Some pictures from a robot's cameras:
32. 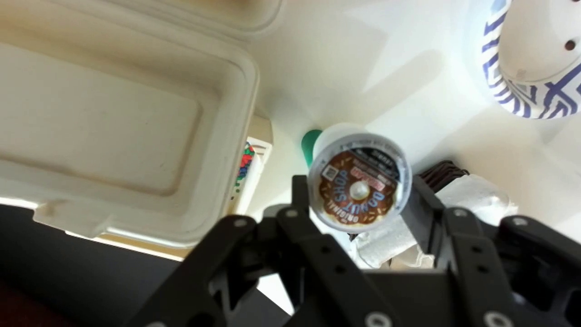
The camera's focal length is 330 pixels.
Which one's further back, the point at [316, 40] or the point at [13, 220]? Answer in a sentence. Depth comparison of the point at [316, 40] and the point at [13, 220]: the farther is the point at [13, 220].
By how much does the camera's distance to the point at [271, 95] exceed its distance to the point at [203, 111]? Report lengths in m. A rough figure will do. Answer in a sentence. Along the viewing axis, the point at [271, 95] lies beyond the point at [203, 111] by 0.06 m.
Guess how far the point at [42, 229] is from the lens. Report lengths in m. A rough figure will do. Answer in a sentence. From the viewpoint of this photo, the point at [42, 229] is 0.59 m away.
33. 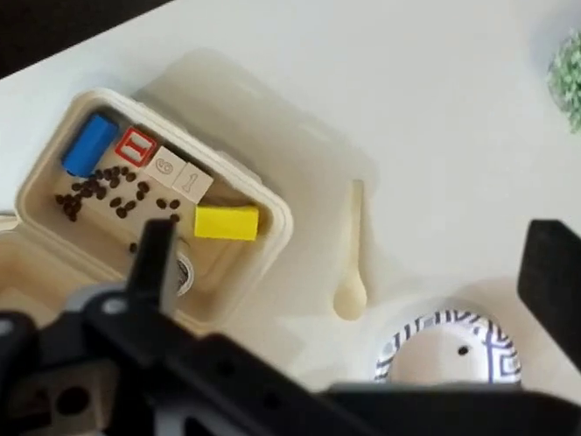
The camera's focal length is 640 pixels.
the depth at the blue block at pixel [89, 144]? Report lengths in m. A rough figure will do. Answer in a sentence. Along the camera's viewing axis, the blue block at pixel [89, 144] is 0.59 m out.
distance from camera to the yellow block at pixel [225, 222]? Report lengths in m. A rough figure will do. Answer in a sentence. The range from the camera to the yellow block at pixel [225, 222] is 0.62 m.
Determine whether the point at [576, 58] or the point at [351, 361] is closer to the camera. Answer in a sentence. Checking the point at [576, 58] against the point at [351, 361], the one with less depth is the point at [576, 58].
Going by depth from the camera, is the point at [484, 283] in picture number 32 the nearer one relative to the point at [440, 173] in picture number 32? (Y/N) Y
